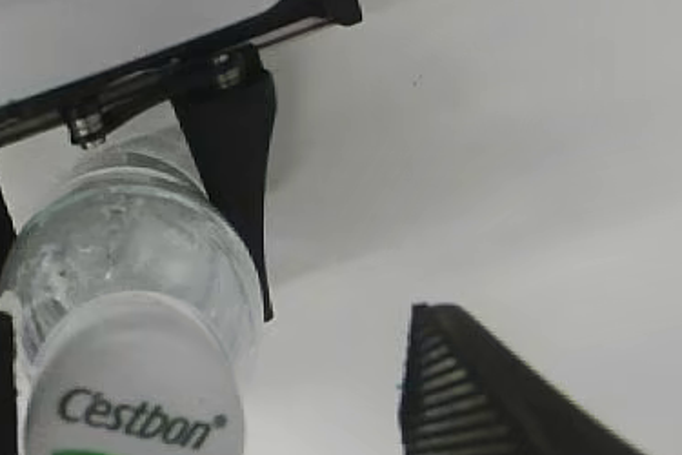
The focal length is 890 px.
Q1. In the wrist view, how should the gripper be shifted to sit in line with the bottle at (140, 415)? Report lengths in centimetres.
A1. left by 1.1 cm, then down by 0.9 cm

